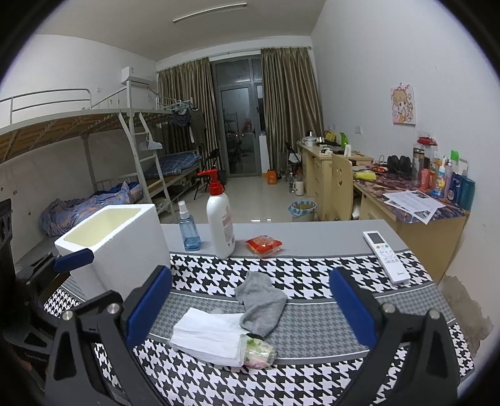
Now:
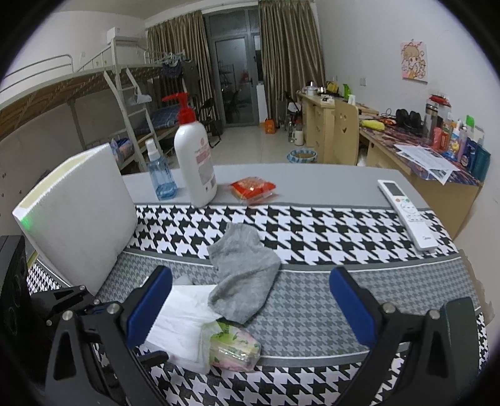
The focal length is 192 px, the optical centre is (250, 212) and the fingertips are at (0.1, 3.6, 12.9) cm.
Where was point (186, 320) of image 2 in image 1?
[227, 333]
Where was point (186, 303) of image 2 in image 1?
[223, 324]
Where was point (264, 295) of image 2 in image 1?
[276, 319]
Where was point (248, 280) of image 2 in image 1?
[265, 309]
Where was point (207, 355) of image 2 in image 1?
[243, 353]
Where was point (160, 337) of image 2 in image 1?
[206, 346]
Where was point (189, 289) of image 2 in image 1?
[223, 316]
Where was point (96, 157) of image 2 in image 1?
[146, 214]
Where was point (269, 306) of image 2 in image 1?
[280, 326]
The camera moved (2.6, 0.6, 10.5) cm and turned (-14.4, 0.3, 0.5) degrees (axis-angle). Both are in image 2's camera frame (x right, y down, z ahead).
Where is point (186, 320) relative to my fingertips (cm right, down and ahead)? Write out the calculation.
In image 1: (227, 333)
Lens distortion: too large to triangulate
Depth by eye ≈ 14.2 cm
Right of the camera ≈ -5.6 cm
Down from the camera ≈ 9.5 cm
From the fingertips = (right, down, depth) - fingertips = (-5.6, 9.5, 14.2) - (0.1, 3.6, 12.9) = (-5.7, 5.9, 1.3) cm
Between the fingers? no
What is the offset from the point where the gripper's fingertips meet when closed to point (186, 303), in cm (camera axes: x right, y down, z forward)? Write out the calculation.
In image 1: (223, 324)
Lens distortion: too large to triangulate
Depth by eye ≈ 17.4 cm
Right of the camera ≈ -6.6 cm
Down from the camera ≈ 9.3 cm
From the fingertips = (right, down, depth) - fingertips = (-6.6, 9.3, 17.4) - (0.1, 3.6, 12.9) = (-6.7, 5.7, 4.5) cm
Between the fingers? no
